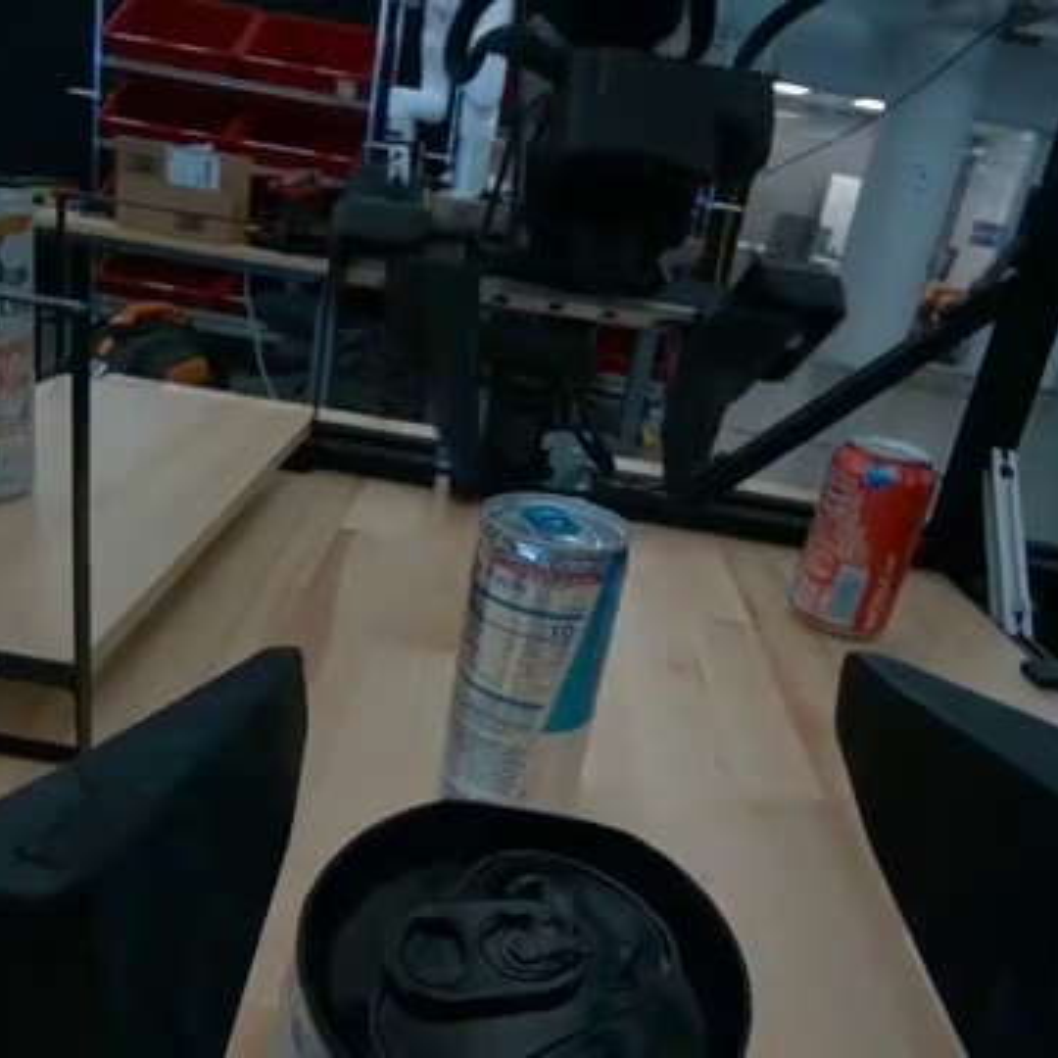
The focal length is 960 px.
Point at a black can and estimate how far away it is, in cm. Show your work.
Position in the image: (518, 947)
Edges: (301, 928), (730, 928)
Size in the image = 730 - 301 = 429 px
Actual size: about 5.4 cm
Depth = focal length * actual size / size in the image = 960 * 5.4 / 429 = 12.1 cm
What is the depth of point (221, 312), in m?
3.317
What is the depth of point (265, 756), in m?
0.089
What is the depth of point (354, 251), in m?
0.321
